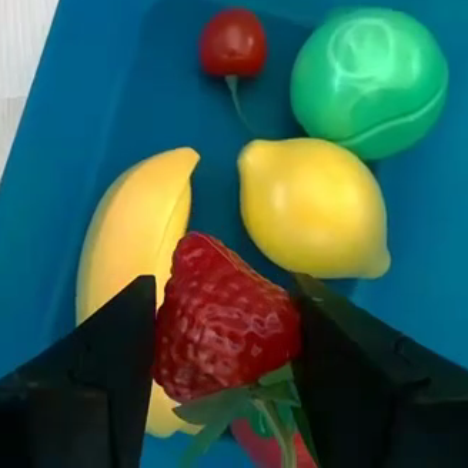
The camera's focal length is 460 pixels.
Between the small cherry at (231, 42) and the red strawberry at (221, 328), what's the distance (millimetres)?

116 mm

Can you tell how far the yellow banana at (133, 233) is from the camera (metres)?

0.140 m

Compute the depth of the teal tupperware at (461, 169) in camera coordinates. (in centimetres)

18.2 cm

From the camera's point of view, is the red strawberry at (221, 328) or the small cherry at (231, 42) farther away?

The small cherry

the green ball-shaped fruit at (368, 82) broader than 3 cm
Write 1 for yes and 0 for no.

1

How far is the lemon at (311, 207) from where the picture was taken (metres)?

0.136 m

